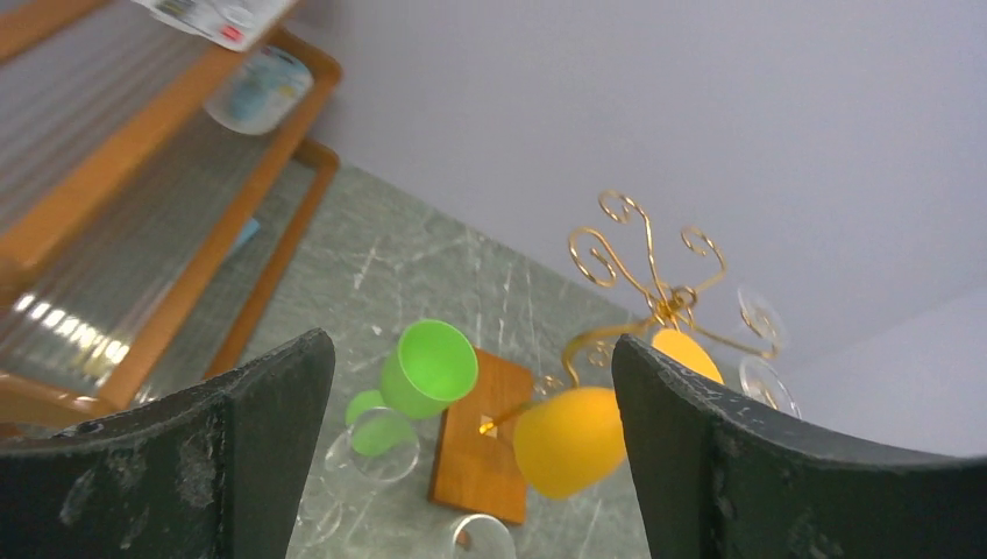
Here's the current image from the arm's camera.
Am I, at my fingertips, closer than 200 mm to the rack seen at x=104, y=308? Answer yes or no.
no
How far is the green cup seen at x=430, y=369 displaced sideways from the gripper fingers?
61 mm left
How far in the gripper's pointing direction does the green cup seen at x=430, y=369 lie beyond the fingertips?
181 mm
